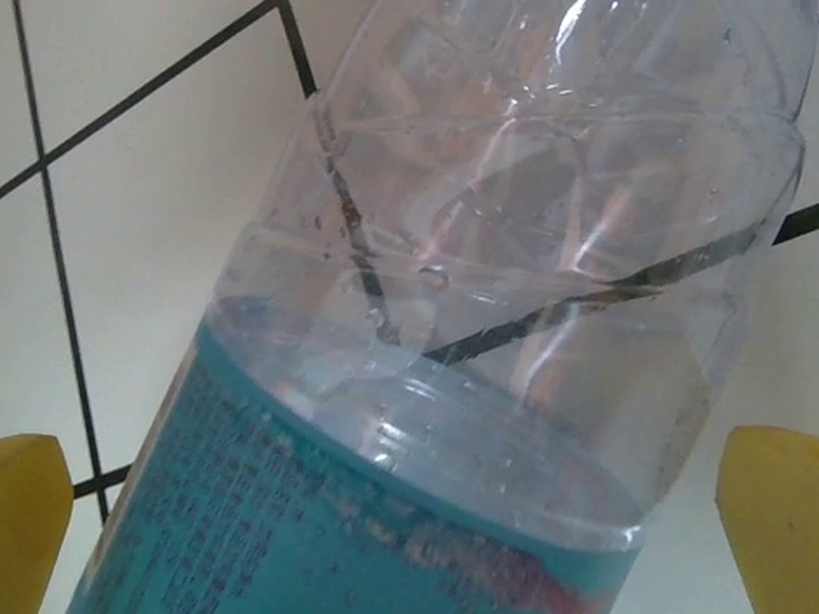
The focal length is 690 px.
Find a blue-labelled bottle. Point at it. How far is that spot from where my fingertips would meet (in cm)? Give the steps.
Where the fingertips would meet: at (392, 468), depth ≈ 9.3 cm
Blue-labelled bottle: at (517, 225), depth ≈ 13.0 cm
Forward = object depth − fingertip depth = 13.0 − 9.3 = 3.7 cm
Right of the fingertips ≈ 2.5 cm
Down from the fingertips ≈ -3.2 cm
Total distance = √(forward² + right² + down²) = √(3.7² + 2.5² + (-3.2)²) = 5.5 cm
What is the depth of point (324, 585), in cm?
6.8
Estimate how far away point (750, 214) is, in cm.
11.7
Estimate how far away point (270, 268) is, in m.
0.160
